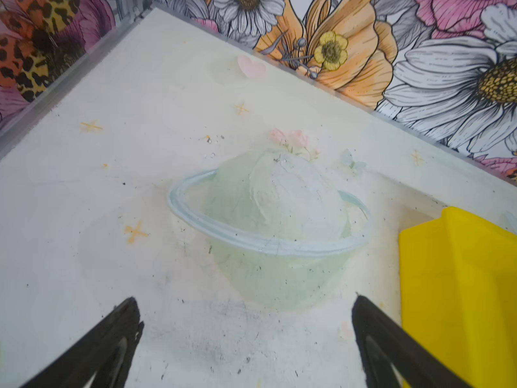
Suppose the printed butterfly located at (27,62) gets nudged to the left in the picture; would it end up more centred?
no

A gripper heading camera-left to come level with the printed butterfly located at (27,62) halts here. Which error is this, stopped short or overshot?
stopped short

